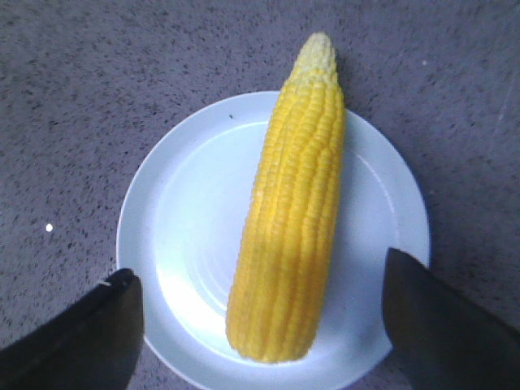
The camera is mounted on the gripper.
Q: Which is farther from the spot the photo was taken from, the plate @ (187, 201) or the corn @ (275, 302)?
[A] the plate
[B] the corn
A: A
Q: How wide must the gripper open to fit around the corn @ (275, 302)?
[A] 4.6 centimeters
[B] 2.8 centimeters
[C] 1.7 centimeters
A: A
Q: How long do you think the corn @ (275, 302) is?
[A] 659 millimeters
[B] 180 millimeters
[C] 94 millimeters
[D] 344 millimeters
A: B
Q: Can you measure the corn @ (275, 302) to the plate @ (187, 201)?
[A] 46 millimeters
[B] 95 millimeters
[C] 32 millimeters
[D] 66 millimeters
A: B
